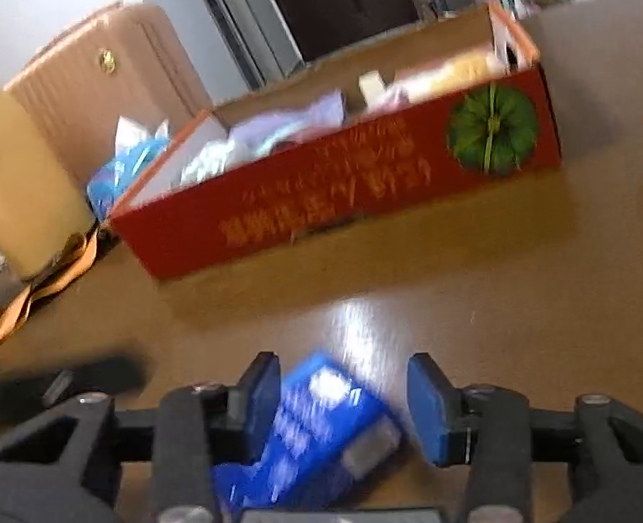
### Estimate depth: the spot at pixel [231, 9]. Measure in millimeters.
About 3750 millimeters.

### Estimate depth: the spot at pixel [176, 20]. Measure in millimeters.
About 2873 millimeters.

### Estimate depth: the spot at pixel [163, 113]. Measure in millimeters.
About 648 millimeters.

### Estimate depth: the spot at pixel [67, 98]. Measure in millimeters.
About 643 millimeters.

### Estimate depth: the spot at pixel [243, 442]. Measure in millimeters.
About 95 millimeters.

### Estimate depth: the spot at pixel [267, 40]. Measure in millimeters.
About 4210 millimeters.

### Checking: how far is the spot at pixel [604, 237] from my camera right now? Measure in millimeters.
About 238 millimeters.

